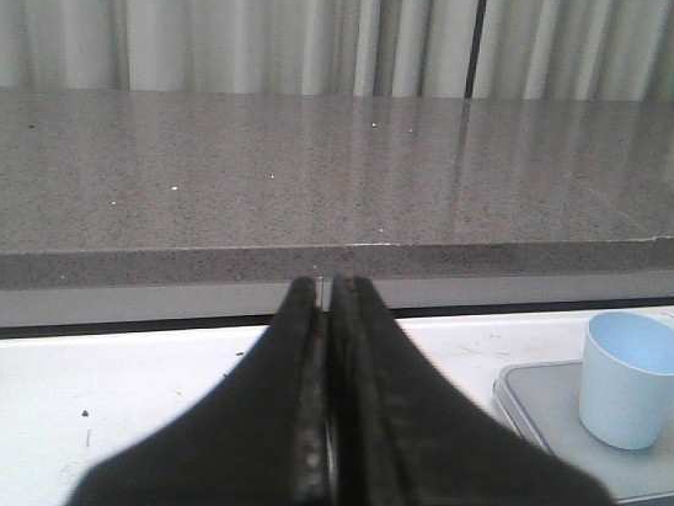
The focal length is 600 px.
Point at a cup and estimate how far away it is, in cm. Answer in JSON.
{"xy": [636, 379], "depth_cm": 42.9}
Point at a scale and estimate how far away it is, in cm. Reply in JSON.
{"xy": [535, 395], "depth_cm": 51.2}
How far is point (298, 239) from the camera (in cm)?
62.7
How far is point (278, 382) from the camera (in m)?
0.080
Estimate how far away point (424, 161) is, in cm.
87.1
